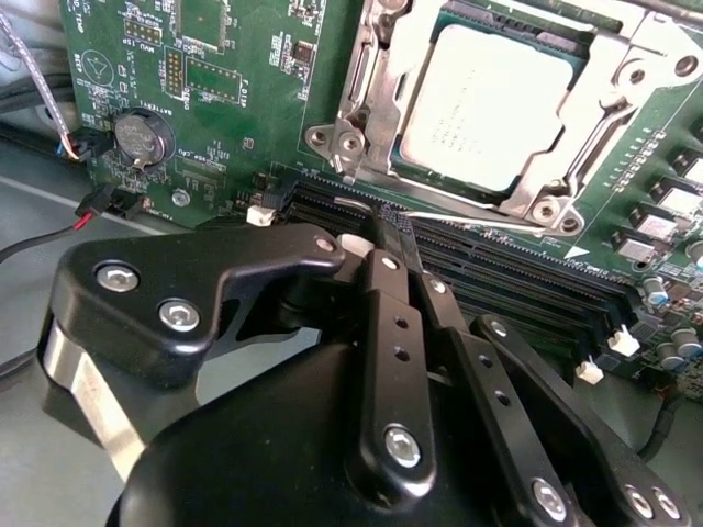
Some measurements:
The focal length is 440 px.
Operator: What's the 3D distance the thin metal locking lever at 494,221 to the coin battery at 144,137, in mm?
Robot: 133 millimetres
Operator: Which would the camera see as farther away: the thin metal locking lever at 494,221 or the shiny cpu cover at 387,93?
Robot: the thin metal locking lever
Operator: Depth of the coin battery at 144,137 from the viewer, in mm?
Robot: 162 millimetres
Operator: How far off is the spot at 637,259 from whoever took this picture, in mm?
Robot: 148 millimetres
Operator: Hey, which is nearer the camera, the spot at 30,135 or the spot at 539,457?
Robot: the spot at 539,457
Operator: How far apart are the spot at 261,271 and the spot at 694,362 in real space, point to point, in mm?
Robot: 189 millimetres
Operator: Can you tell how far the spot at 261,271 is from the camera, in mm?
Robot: 93 millimetres
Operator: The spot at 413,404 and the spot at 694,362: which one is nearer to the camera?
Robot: the spot at 413,404
